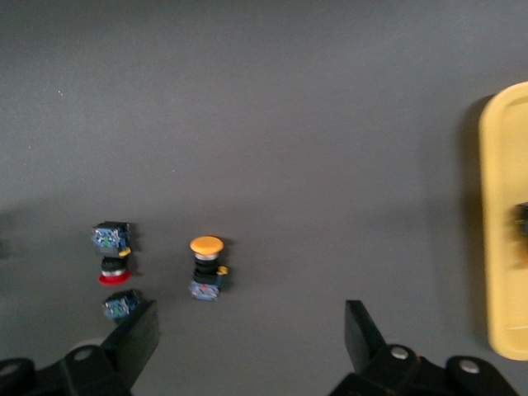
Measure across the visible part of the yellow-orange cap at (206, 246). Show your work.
True size ≈ 4.0 cm
Opposite edges: (190, 246), (223, 246)
Size in the image = 223 - 190 = 33 px
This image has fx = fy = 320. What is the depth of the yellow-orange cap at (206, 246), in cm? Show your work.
Depth = focal length * true size / size in the image = 320 * 4.0 / 33 = 38.8 cm
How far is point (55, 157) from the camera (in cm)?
40.1
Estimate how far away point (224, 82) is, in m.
0.359
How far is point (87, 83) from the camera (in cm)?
37.2
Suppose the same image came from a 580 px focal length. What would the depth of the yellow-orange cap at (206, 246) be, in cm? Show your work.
Depth = focal length * true size / size in the image = 580 * 4.0 / 33 = 70.3 cm
